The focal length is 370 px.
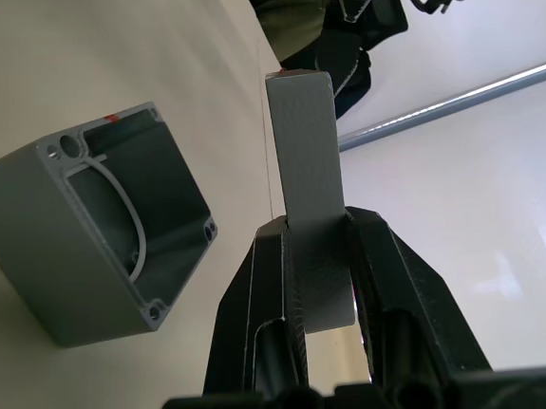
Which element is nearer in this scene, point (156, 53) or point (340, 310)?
point (340, 310)

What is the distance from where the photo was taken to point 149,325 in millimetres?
122

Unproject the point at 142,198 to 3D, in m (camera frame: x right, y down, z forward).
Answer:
(-0.065, -0.003, 0.185)

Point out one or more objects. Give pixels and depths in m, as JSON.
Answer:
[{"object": "lid", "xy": [306, 158], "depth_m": 0.092}]

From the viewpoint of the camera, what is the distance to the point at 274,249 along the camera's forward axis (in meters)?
0.084

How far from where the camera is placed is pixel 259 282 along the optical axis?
0.073m

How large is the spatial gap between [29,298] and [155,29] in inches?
9.09

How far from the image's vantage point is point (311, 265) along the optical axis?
0.099m

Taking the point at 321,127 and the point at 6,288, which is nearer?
the point at 321,127

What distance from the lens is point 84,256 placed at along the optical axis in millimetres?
116

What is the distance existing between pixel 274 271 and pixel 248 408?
0.091ft

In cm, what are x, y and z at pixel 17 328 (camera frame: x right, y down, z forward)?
(-8.6, 4.2, 12.5)

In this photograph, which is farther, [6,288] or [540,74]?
[540,74]

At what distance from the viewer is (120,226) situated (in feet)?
0.579

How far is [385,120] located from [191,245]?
99.6 cm

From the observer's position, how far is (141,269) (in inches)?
6.76

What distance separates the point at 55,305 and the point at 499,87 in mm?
1128

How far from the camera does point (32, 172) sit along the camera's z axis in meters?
0.107
